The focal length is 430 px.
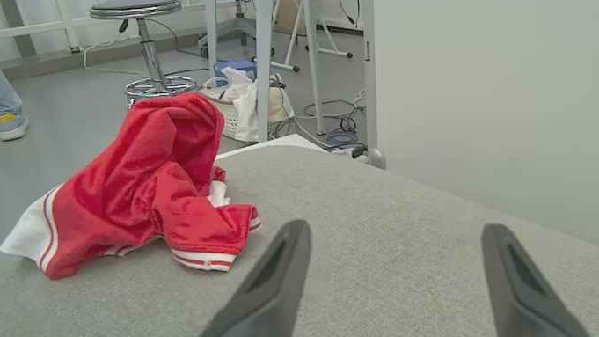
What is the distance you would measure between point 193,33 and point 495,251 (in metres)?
3.45

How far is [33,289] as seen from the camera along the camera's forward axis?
424 mm

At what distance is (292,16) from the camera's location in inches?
120.75

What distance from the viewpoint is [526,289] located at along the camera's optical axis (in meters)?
0.08

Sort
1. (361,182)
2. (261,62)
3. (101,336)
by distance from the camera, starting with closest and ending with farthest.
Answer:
1. (101,336)
2. (361,182)
3. (261,62)

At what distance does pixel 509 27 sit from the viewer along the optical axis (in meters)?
0.57

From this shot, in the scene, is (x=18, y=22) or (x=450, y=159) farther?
(x=18, y=22)

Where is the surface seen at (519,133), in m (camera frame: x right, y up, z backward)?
(0.331, 0.055, -0.610)

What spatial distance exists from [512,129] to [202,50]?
8.503ft

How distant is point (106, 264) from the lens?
43.5 centimetres

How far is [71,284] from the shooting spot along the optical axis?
1.364ft

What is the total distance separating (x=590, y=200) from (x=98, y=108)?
7.266 ft

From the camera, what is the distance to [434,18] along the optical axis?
0.67 m

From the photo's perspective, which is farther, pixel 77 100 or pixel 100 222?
pixel 77 100

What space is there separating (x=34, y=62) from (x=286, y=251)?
3242 millimetres

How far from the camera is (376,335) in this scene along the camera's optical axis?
299mm

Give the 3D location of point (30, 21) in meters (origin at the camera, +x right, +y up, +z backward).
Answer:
(-1.546, 0.852, -2.846)
